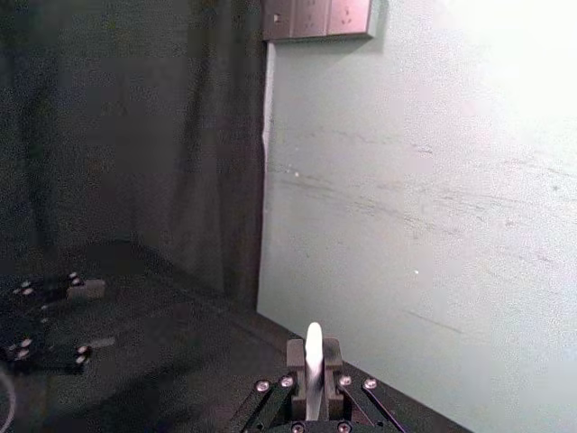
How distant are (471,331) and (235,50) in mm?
777

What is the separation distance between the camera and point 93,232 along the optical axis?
802 millimetres

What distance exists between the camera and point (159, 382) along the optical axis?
420mm

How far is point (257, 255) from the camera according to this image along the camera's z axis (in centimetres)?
95.8

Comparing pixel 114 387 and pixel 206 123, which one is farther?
pixel 206 123

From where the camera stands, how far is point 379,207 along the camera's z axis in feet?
2.454

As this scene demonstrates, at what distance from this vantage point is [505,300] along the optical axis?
2.058 ft

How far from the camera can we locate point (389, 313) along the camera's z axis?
77.3 cm

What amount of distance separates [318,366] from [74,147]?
0.757m

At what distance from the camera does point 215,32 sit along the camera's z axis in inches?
31.12

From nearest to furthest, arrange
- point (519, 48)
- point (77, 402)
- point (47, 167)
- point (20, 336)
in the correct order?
point (20, 336), point (77, 402), point (519, 48), point (47, 167)

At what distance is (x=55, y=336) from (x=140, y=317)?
11.1 cm

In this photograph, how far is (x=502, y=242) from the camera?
61.5 centimetres

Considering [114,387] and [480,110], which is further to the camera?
[480,110]

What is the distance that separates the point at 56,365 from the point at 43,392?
0.434 ft

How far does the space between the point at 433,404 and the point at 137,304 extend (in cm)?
63.1

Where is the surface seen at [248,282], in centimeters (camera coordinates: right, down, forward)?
(-10.8, 17.9, 97.2)

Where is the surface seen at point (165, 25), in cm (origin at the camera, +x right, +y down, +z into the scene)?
(-25.7, -40.2, 73.8)

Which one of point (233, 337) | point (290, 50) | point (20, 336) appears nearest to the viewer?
point (20, 336)

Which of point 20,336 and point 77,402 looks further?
point 77,402

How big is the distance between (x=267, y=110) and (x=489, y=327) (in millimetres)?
673

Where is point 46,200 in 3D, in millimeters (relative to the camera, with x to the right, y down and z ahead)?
(-495, -34, 721)

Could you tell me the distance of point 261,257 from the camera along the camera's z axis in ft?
3.246
